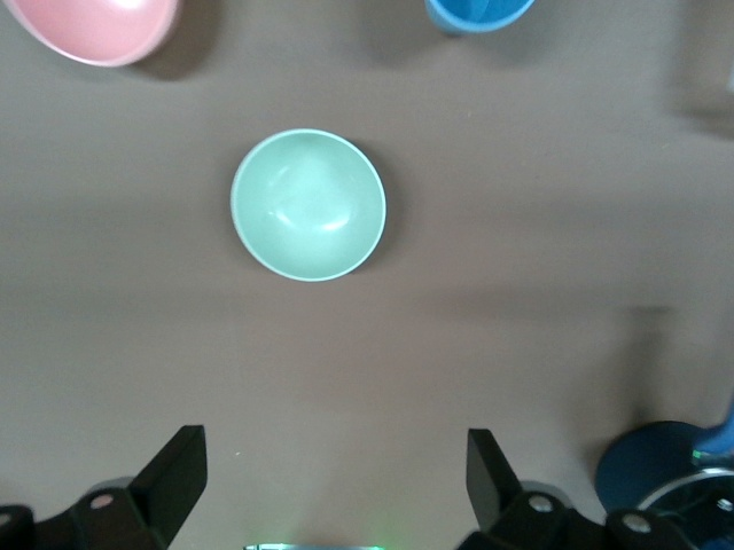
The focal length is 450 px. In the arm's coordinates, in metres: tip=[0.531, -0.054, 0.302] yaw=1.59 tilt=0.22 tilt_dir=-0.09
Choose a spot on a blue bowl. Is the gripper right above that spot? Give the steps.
Blue bowl: at (310, 209)
Where the gripper would land: (361, 247)
Offset right in the image ≈ -0.051 m
Offset up in the image ≈ 0.029 m
Image right, in the arm's axes = (cos(yaw), sin(yaw)) = (cos(1.59), sin(1.59)) = (-0.019, 1.000)
Image up, in the arm's axes = (-sin(yaw), cos(yaw)) = (-1.000, -0.019)
Move = offset right · image right + offset up · image up = -0.051 · (-0.019, 1.000) + 0.029 · (-1.000, -0.019) = (-0.028, -0.052) m
Target = tip + move = (0.531, -0.054) + (-0.028, -0.052) = (0.503, -0.106) m
Distance to move = √((-0.028)² + (-0.052)²) = 0.059 m
Lined up (within 0.02 m)? 0.059 ≥ 0.02, so no
